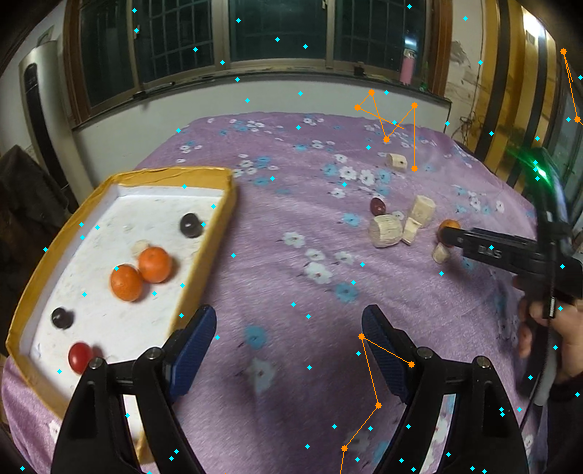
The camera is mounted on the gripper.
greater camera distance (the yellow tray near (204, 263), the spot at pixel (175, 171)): The spot at pixel (175, 171)
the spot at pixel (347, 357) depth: 5.9 in
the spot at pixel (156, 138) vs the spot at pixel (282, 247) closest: The spot at pixel (282, 247)
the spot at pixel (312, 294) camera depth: 7.4 in
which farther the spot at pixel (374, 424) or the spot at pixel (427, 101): The spot at pixel (427, 101)
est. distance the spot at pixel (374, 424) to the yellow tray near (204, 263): 7.1 in
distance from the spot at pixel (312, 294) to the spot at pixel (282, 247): 2.4 in
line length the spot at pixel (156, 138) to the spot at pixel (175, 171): 51.1 in
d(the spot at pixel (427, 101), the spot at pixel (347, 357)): 55.9 in
